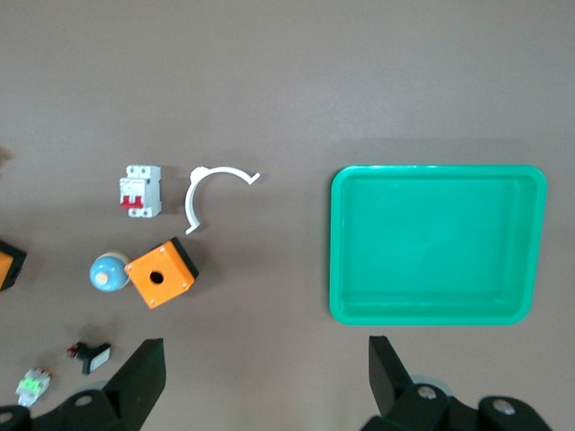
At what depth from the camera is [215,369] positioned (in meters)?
0.625

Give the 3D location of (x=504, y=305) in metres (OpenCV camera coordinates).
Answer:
(0.361, 0.149, 0.579)

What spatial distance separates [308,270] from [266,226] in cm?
10.3

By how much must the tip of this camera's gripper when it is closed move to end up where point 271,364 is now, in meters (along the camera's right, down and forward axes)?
(-0.021, 0.204, 0.457)

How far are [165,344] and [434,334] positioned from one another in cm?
47.4

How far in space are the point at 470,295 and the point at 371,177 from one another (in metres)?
0.268

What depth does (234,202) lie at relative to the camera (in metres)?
0.567

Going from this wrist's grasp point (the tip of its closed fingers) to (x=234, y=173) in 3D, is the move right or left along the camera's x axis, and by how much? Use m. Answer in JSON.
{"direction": "left", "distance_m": 0.075}

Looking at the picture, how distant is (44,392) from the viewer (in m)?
0.638

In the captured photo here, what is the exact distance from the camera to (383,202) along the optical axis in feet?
1.847

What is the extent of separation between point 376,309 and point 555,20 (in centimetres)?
51.3

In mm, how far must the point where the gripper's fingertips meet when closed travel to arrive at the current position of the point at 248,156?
422

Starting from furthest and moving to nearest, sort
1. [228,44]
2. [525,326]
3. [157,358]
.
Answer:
[525,326]
[228,44]
[157,358]

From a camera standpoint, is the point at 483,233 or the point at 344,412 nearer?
the point at 483,233

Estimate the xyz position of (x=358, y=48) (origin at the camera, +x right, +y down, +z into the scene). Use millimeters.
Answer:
(103, -252, 519)

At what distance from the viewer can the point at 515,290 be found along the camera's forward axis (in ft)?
1.875

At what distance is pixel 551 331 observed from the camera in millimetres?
599

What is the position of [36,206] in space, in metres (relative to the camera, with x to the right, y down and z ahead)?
(-0.422, -0.017, 0.573)

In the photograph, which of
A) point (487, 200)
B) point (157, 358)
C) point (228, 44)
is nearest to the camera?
point (157, 358)

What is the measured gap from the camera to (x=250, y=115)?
1.771 ft

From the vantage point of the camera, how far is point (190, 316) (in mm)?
605

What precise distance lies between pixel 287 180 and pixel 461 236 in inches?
11.80

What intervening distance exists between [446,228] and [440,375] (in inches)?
10.71

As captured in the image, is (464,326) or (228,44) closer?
(228,44)

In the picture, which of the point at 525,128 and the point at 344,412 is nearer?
the point at 525,128

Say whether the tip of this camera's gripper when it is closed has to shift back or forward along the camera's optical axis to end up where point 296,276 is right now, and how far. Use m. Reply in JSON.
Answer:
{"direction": "forward", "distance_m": 0.425}

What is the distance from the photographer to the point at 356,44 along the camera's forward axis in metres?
0.517
